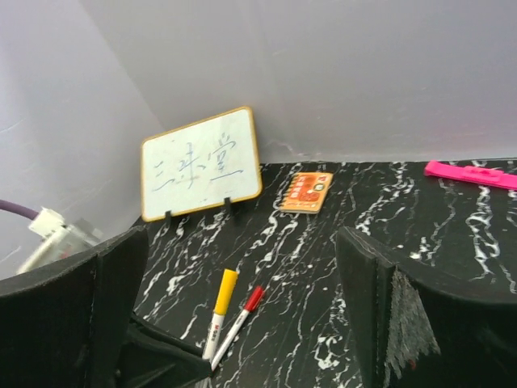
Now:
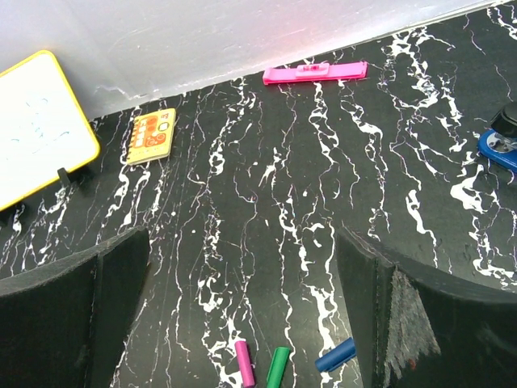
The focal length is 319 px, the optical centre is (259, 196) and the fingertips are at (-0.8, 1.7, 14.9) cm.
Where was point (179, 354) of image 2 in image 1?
out of view
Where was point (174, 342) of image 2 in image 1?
[283, 383]
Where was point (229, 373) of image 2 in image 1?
out of view
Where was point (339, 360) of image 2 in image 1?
out of view
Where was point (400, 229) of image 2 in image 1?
out of view
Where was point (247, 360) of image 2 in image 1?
out of view
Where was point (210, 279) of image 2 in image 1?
[331, 338]
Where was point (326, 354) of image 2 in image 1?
out of view
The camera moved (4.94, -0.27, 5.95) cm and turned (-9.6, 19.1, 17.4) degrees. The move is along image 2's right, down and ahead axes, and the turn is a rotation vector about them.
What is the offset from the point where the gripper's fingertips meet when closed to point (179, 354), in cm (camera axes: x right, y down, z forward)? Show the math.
Match in image 1: out of view, so can't triangulate
Estimated depth: about 34.8 cm
Right of the camera = (x - centre x) * depth / focal length = (179 - 259) * 34.8 / 319 = -8.7 cm
Down from the camera = (y - centre y) * depth / focal length = (354 - 196) * 34.8 / 319 = 17.2 cm
From the fingertips = (right, down, depth) - fingertips = (-8.7, 17.2, 34.8) - (-0.8, 1.7, 14.9) = (-7.9, 15.5, 19.9) cm
Between the fingers? no
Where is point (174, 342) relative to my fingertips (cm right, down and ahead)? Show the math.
Match in image 1: (283, 383)
Lens distortion: small
Without the rotation = (283, 383) rotated by (9.6, -19.1, -17.4) degrees = (223, 319)
Parallax in x = 223 - 174 = 49 px
Pixels from centre = 223 - 259 = -36 px
Depth = (focal length * move right - pixels from centre * move ahead) / parallax = (319 * 4.94 - (-36) * 5.95) / 49 = (1575.86 - (-214.2)) / 49 = 1790.06 / 49 = 36.5 cm
Right of the camera = (x - centre x) * depth / focal length = (174 - 259) * 36.5 / 319 = -9.7 cm
Down from the camera = (y - centre y) * depth / focal length = (342 - 196) * 36.5 / 319 = 16.7 cm
From the fingertips = (right, down, depth) - fingertips = (-9.7, 16.7, 36.5) - (-0.8, 1.7, 14.9) = (-8.9, 15.0, 21.6) cm
Between the fingers? no
